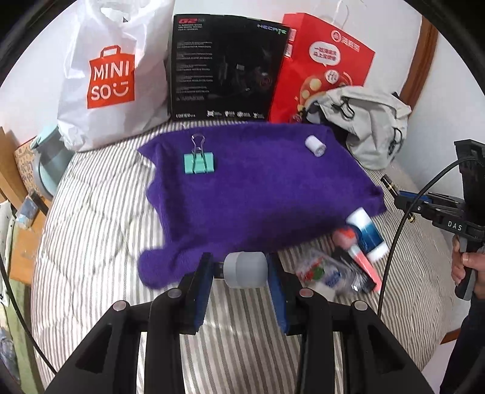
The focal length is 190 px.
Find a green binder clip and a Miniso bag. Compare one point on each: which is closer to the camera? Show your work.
Green binder clip: pixel (197, 161), depth ~ 25.2 cm
Miniso bag: pixel (115, 88), depth ~ 19.0 cm
Compare the depths: 19.0 < 25.2
Closer to the camera: Miniso bag
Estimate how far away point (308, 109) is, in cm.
34.6
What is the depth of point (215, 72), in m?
0.27
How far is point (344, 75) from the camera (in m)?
0.28
